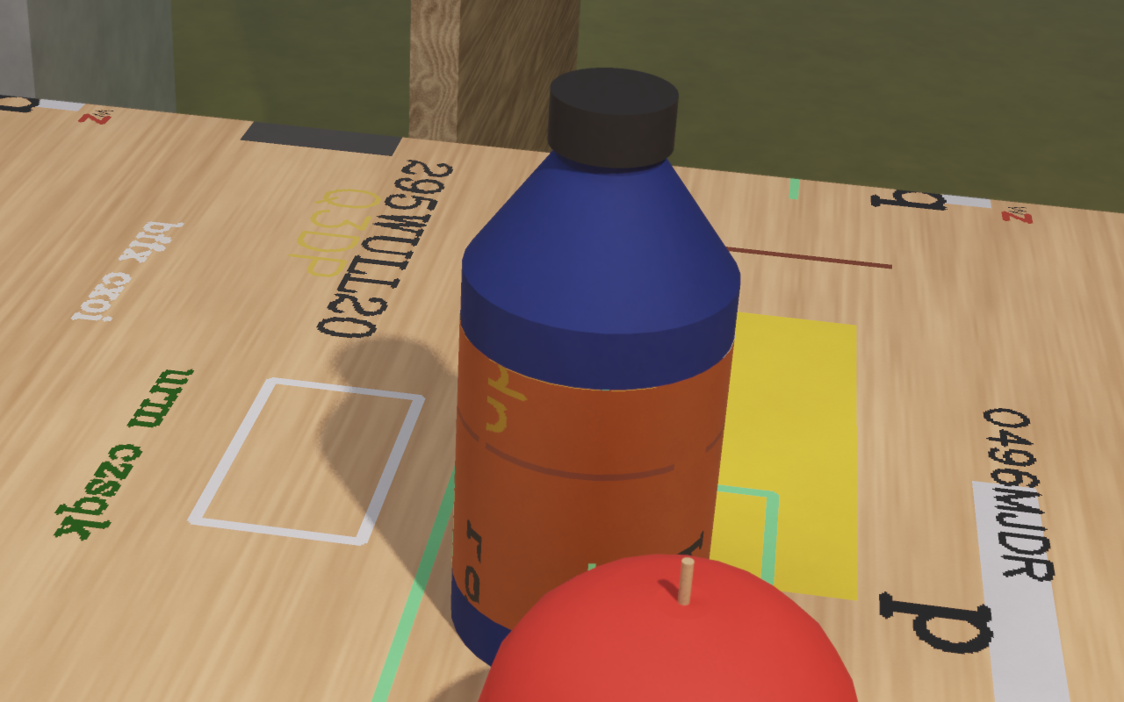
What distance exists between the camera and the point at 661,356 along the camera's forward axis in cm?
42.8

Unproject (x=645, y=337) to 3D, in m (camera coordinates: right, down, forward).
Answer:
(0.019, -0.003, 0.424)

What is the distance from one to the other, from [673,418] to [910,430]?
17.9 cm

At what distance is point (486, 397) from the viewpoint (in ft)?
1.458

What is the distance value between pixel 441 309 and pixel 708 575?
27.6 cm

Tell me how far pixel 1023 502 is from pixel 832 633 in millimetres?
96

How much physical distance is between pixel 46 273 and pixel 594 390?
299 millimetres

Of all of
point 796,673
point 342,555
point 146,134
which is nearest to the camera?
point 796,673

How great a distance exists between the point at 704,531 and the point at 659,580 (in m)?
0.086

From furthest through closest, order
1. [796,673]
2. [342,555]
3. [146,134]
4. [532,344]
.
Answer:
[146,134] → [342,555] → [532,344] → [796,673]

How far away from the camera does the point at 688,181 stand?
0.759m

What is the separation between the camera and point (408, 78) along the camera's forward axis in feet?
8.276

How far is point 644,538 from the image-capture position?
0.453 meters

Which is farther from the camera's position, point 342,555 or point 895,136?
point 895,136

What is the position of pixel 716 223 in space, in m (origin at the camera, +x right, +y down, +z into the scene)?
(0.061, -0.050, 0.724)

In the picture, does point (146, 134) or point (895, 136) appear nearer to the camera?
point (146, 134)

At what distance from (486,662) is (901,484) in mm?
156

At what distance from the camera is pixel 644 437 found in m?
0.437

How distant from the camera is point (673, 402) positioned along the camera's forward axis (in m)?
0.436

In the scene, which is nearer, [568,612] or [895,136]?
[568,612]

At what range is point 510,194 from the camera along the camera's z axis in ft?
2.420

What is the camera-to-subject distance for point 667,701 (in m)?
0.361

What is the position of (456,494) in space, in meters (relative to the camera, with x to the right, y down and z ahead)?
(-0.027, 0.037, 0.475)
